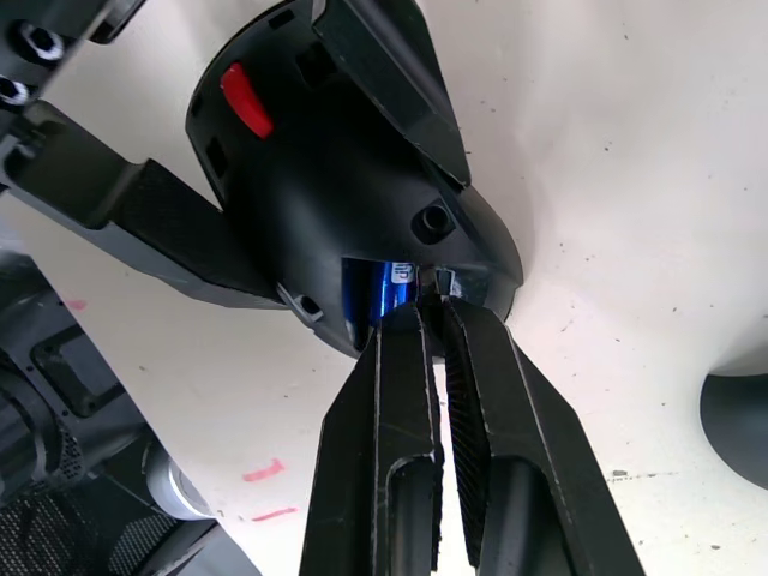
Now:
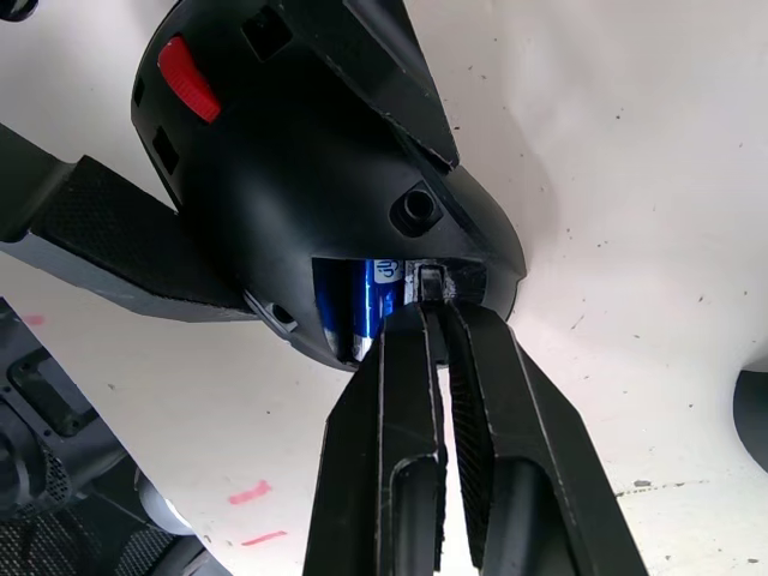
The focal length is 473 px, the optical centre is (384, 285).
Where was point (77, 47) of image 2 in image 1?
[141, 65]
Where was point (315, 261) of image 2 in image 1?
[344, 260]
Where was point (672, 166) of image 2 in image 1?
[652, 193]
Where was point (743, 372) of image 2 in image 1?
[709, 376]
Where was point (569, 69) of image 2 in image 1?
[567, 107]
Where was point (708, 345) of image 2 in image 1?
[680, 350]
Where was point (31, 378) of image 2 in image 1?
[53, 360]
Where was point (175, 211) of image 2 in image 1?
[220, 210]
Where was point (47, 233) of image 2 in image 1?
[125, 224]
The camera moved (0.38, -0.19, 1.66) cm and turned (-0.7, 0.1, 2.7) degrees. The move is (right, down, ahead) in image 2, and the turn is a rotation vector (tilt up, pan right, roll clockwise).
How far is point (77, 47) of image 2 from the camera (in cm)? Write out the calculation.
In image 1: (141, 65)
Lens distortion: small
Without the rotation = (141, 65) rotated by (0.7, -0.1, -2.7) degrees = (128, 70)
Parallax in x = 128 - 77 = 51 px
Pixels from centre = 128 - 384 = -256 px
Depth = (focal length * move right - pixels from centre * move ahead) / parallax = (473 * 0.38 - (-256) * 1.66) / 51 = (179.74 - (-424.96)) / 51 = 604.7 / 51 = 11.9 cm
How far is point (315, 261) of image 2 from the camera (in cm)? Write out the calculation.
In image 1: (344, 260)
Lens distortion: small
Without the rotation = (344, 260) rotated by (0.7, -0.1, -2.7) degrees = (342, 256)
Parallax in x = 342 - 315 = 27 px
Pixels from centre = 342 - 384 = -42 px
Depth = (focal length * move right - pixels from centre * move ahead) / parallax = (473 * 0.38 - (-42) * 1.66) / 27 = (179.74 - (-69.72)) / 27 = 249.46 / 27 = 9.2 cm
